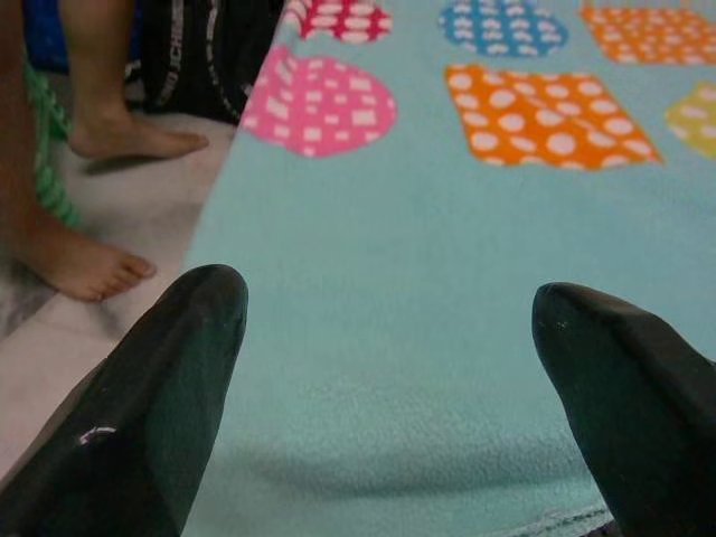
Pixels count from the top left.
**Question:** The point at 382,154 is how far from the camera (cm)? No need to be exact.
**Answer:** Estimated at 31 centimetres.

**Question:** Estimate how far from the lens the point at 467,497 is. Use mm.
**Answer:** 178 millimetres from the camera.

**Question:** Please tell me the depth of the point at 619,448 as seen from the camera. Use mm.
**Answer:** I'd say 72 millimetres.

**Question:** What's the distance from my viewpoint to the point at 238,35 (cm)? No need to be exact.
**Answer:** The camera is 93 centimetres from the point at 238,35.

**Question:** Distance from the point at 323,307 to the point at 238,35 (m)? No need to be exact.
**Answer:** That's roughly 0.90 metres.

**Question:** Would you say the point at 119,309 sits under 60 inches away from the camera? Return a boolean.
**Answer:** True

